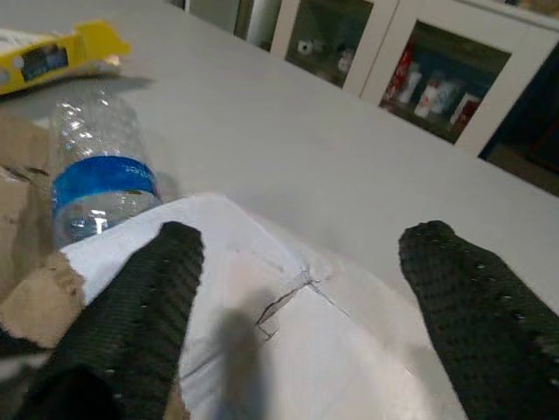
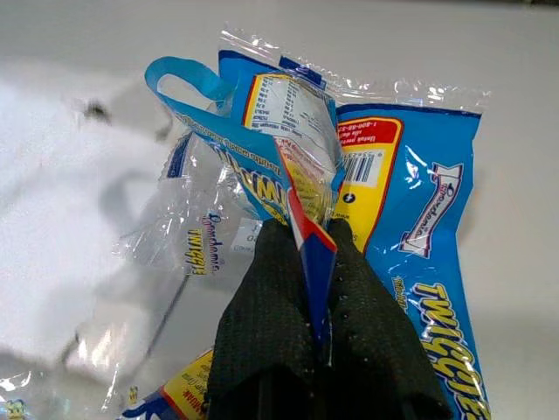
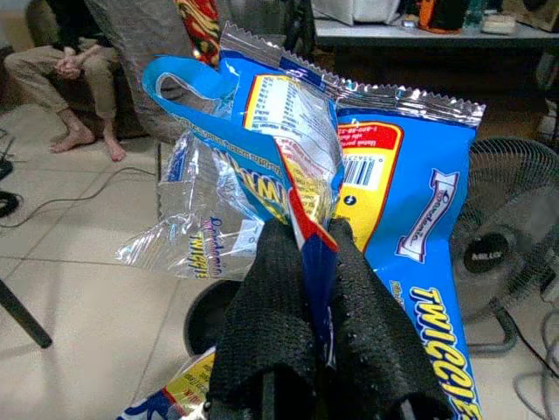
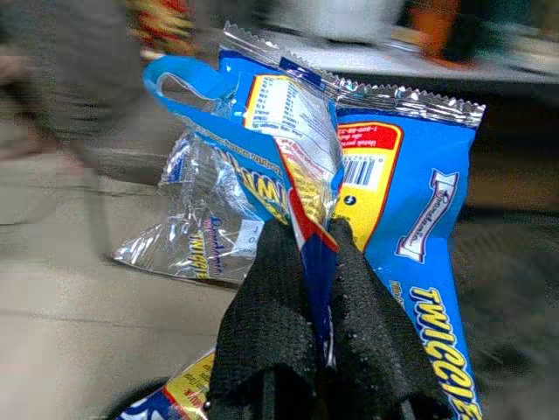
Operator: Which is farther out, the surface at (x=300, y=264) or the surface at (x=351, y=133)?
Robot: the surface at (x=351, y=133)
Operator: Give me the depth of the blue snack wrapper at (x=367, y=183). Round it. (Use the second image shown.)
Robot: roughly 12 centimetres
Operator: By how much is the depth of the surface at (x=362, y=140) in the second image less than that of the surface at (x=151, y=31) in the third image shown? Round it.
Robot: 91 centimetres
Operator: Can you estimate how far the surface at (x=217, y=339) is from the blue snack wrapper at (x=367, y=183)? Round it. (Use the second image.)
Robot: roughly 8 centimetres
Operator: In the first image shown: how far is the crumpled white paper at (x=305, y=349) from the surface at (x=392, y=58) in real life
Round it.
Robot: roughly 100 centimetres
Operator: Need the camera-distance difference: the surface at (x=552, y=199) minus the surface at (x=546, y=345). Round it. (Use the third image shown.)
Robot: roughly -20 centimetres
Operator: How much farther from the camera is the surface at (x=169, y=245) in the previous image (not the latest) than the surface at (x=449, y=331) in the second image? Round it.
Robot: 3 centimetres
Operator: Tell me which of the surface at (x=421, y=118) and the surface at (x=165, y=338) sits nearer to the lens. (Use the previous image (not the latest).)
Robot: the surface at (x=421, y=118)
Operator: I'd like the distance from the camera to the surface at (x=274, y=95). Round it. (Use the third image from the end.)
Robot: roughly 11 centimetres
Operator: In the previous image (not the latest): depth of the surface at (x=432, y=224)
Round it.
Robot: roughly 12 centimetres
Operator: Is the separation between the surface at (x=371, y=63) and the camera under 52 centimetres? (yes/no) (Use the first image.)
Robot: no
